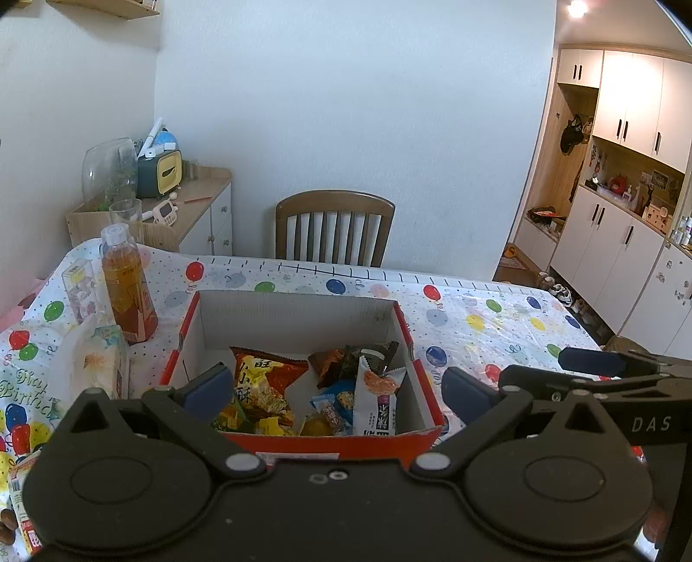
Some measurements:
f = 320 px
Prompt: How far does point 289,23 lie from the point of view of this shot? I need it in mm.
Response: Around 850 millimetres

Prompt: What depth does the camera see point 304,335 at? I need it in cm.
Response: Around 46.3 centimetres

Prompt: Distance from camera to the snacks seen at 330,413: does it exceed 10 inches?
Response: Yes

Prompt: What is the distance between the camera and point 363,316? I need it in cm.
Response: Around 45.6 centimetres

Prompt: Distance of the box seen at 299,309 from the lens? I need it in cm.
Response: Around 44.2 centimetres

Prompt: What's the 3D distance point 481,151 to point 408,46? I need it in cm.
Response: Around 53.6 centimetres

